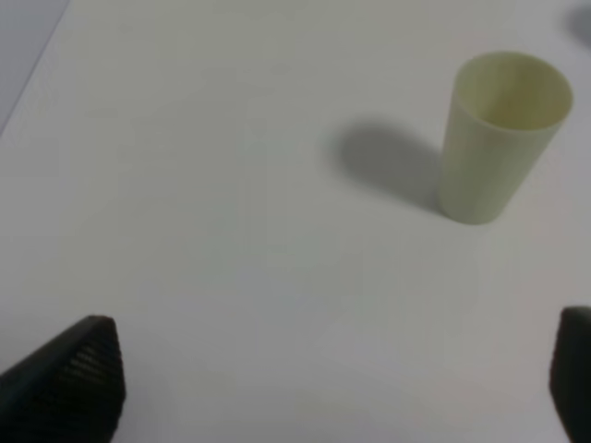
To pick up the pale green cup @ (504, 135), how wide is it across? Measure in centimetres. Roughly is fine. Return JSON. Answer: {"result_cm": 6}
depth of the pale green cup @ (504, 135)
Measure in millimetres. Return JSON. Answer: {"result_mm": 298}
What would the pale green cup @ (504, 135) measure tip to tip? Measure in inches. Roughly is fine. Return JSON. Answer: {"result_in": 4}
